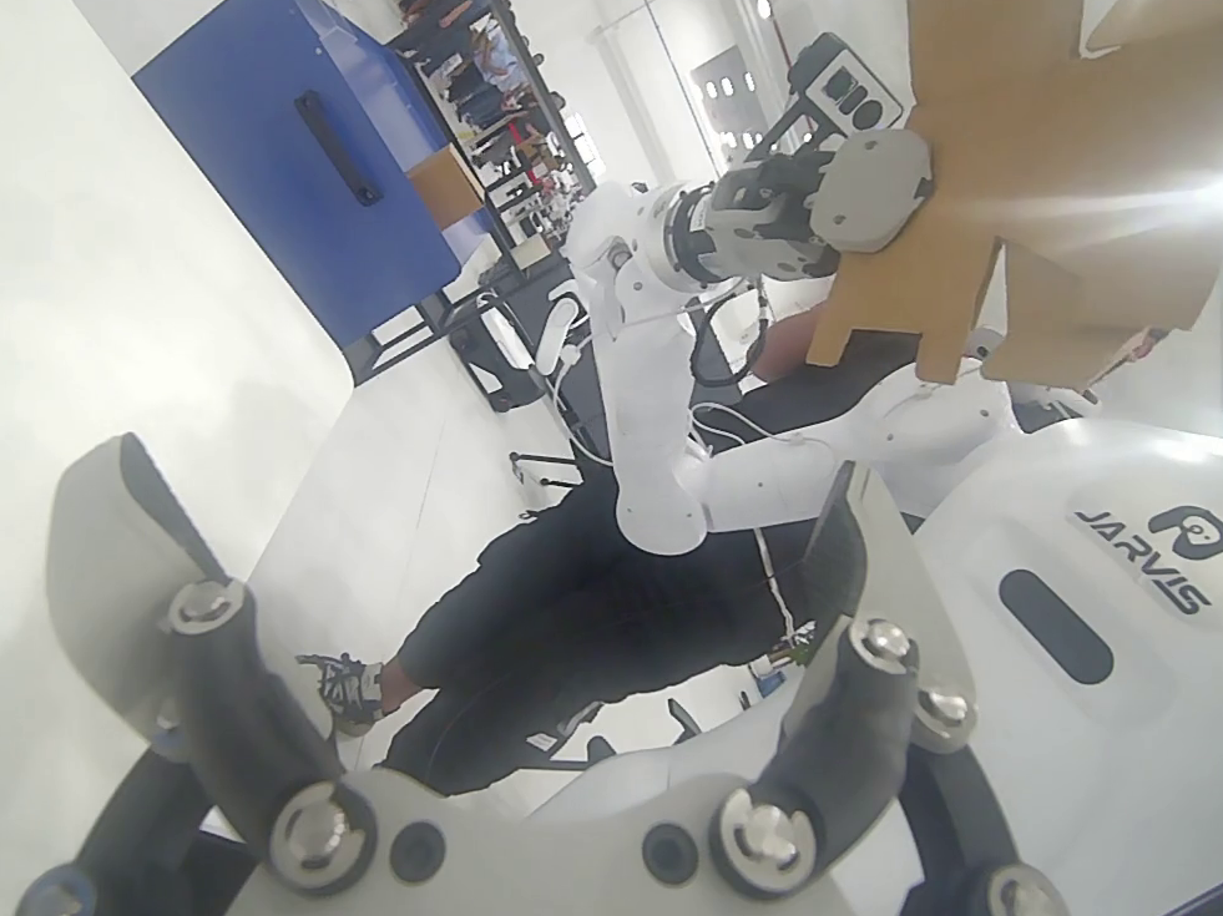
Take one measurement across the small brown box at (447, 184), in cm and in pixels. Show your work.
True size ≈ 9.0 cm
Opposite edges: (430, 157), (466, 216)
Apparent size = √((466 - 430)² + (216 - 157)²) = 69 px
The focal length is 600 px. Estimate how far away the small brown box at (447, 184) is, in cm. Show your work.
Distance from the camera = focal length × true size / apparent size = 600 × 9.0 / 69 = 78.3 cm
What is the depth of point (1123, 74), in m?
0.20
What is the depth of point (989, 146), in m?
0.24
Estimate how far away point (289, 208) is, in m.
0.74
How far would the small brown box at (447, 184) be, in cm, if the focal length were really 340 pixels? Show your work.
Distance from the camera = focal length × true size / apparent size = 340 × 9.0 / 69 = 44.3 cm
